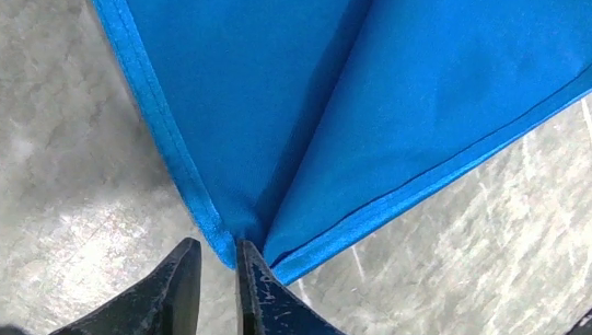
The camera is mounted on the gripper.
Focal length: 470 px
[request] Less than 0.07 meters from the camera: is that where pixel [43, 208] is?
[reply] no
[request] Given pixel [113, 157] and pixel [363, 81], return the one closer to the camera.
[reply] pixel [113, 157]
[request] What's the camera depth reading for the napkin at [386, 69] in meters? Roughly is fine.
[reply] roughly 0.18 meters
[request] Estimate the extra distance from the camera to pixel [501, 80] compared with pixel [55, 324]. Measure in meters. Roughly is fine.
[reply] roughly 0.06 meters
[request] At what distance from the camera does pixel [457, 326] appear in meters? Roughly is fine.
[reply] roughly 0.28 meters
